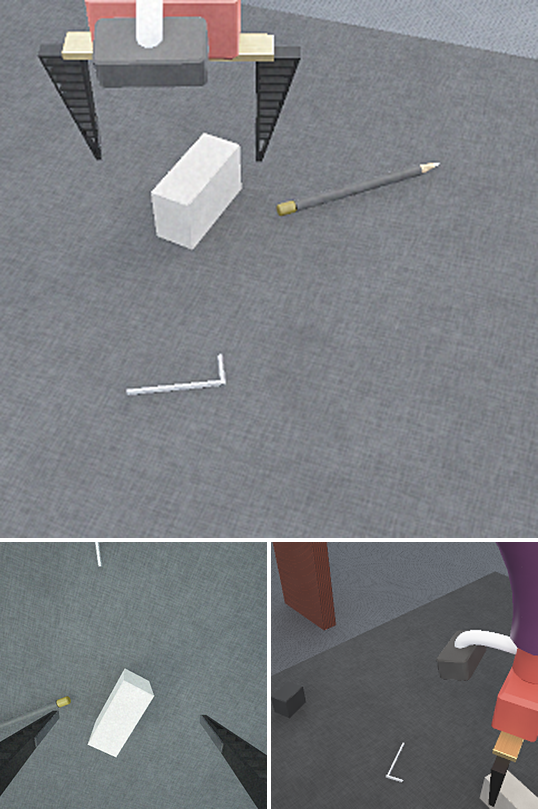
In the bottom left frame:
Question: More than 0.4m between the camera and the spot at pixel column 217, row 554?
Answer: No

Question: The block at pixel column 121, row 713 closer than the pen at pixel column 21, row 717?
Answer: Yes

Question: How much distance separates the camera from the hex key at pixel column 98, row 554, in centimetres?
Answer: 17.0cm

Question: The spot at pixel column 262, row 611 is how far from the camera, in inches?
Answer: 7.5in

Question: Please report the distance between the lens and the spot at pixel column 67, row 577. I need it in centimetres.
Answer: 17.7cm

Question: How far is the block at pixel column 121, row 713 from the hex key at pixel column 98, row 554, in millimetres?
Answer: 151mm

